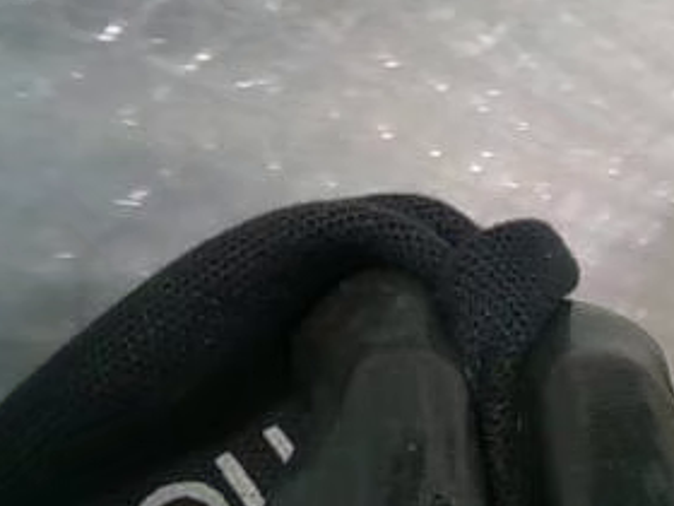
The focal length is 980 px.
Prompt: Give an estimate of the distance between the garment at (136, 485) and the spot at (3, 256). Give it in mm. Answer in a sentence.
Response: A straight line from the garment at (136, 485) to the spot at (3, 256) would be 28 millimetres long.

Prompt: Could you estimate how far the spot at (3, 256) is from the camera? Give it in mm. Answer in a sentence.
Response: The estimated depth of the spot at (3, 256) from the camera is 104 millimetres.

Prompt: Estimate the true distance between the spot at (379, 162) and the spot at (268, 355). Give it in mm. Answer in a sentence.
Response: The distance from the spot at (379, 162) to the spot at (268, 355) is 38 millimetres.

